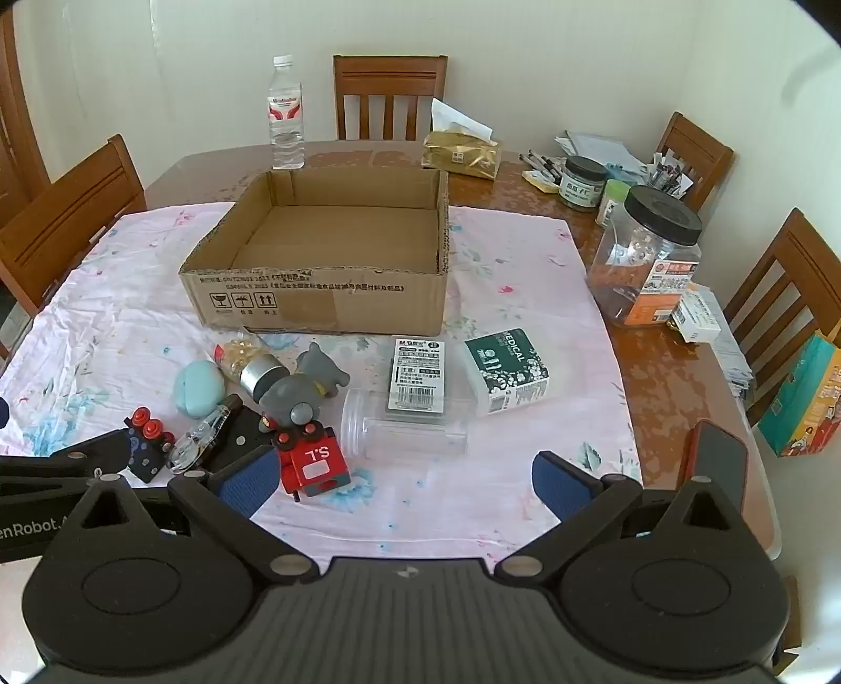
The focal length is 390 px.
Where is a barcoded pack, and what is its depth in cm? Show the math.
Pixel: (418, 376)
Opposite edges: (391, 374), (444, 378)
Apparent span = √((444 − 391)² + (378 − 374)²) = 53 px
Real span ≈ 4.5 cm
Distance from the camera = focal length × real span / apparent span = 390 × 4.5 / 53 = 33.1 cm
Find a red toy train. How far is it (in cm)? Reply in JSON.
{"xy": [313, 461], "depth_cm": 26.3}
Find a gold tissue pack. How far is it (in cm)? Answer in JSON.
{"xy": [463, 150], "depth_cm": 59.1}
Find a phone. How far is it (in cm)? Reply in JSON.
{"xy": [720, 463], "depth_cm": 27.3}
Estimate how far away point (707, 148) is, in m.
0.863
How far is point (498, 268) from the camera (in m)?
0.452
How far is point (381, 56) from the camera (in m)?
1.020
